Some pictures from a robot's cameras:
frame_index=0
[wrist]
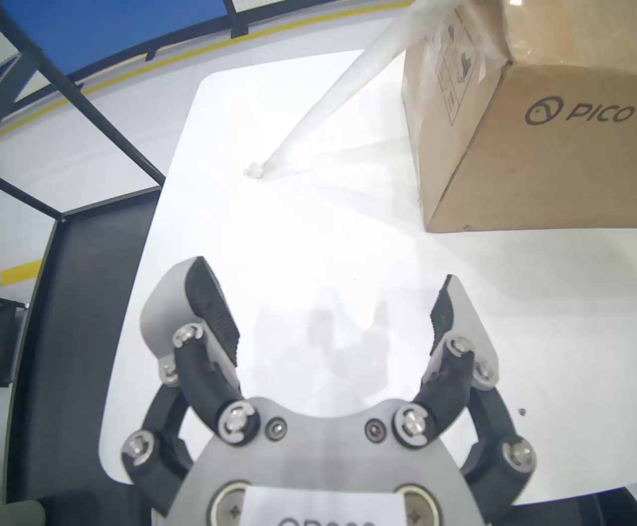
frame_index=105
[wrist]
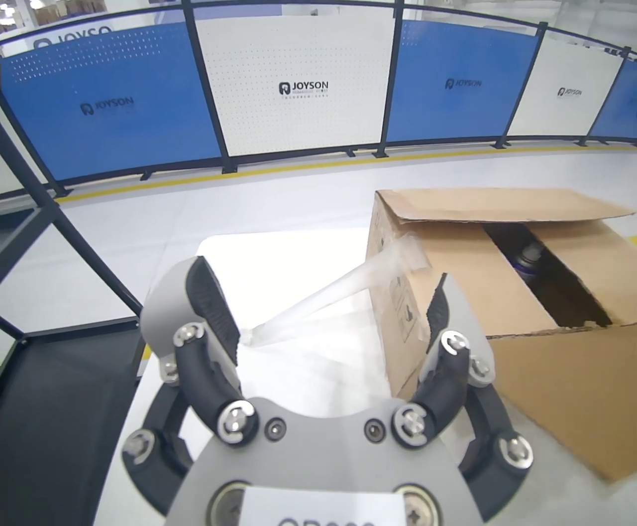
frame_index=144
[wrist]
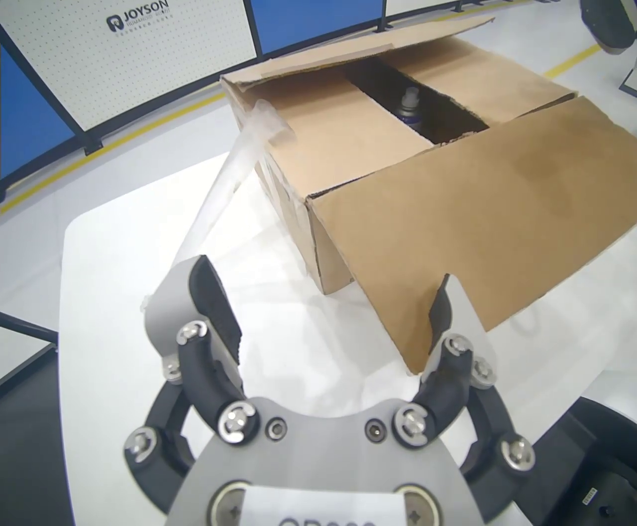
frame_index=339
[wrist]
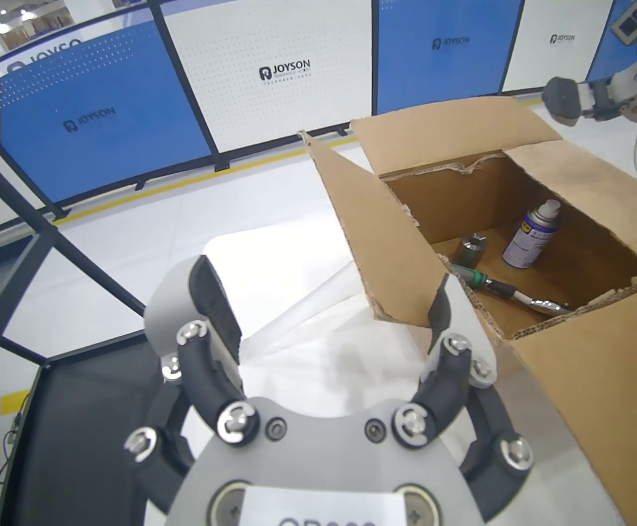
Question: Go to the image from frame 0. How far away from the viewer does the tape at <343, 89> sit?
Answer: About 20.3 cm.

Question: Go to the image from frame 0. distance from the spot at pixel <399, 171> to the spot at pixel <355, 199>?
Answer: roughly 6.4 cm

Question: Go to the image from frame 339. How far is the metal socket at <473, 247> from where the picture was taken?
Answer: Looks like 32.3 cm.

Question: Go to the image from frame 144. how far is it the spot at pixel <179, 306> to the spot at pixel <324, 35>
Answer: It comes to 291.7 cm.

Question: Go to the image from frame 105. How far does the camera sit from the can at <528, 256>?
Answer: It's about 32.1 cm away.

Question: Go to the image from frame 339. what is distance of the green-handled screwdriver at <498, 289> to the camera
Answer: Looks like 32.3 cm.

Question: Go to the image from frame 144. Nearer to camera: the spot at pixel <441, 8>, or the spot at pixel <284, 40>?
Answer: Closer: the spot at pixel <284, 40>

